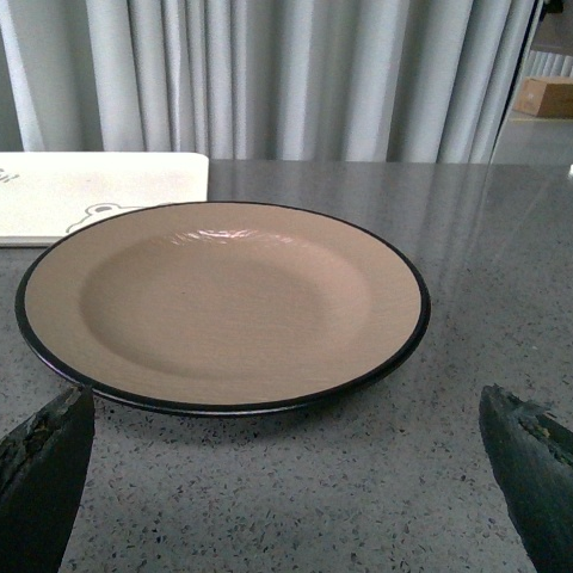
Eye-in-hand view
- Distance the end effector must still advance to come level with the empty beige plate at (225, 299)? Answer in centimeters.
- about 19.4 centimeters
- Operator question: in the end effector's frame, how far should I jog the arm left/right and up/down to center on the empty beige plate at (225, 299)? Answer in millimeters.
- 17 millimeters to the left, 91 millimeters down
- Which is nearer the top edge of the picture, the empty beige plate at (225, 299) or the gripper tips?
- the empty beige plate at (225, 299)
